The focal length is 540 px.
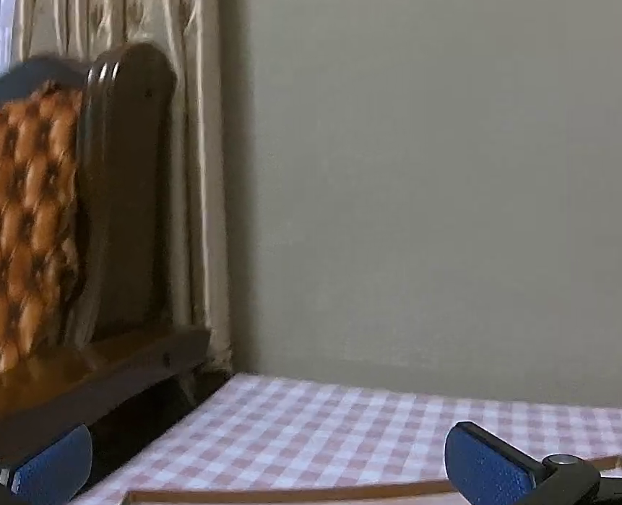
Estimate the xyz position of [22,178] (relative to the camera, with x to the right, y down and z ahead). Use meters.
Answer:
(-0.316, -0.088, 0.533)

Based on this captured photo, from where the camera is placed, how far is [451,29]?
1.795 ft

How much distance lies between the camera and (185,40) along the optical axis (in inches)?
23.54

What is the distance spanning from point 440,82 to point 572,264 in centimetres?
23.9

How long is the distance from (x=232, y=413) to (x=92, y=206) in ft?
0.826

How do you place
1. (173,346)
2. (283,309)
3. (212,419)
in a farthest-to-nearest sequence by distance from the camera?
(283,309) → (173,346) → (212,419)

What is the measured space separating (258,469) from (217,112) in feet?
1.320

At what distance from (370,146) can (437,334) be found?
22.1 centimetres

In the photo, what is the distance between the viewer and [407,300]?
1.952 feet

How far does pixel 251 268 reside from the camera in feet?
2.159

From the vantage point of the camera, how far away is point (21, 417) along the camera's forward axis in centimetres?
32.7

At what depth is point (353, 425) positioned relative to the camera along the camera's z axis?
0.480 meters

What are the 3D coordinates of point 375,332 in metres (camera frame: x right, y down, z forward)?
(0.074, 0.091, 0.611)

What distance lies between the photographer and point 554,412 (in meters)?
0.484

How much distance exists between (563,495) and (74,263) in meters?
0.503

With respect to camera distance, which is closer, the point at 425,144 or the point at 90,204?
the point at 90,204

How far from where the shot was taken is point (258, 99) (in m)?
0.633

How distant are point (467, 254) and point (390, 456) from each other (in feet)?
0.805

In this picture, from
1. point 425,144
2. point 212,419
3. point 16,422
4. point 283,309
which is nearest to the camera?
point 16,422

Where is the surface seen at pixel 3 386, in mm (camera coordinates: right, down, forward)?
(-247, 105, 374)

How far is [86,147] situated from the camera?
0.511 metres

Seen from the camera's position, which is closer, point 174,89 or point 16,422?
point 16,422
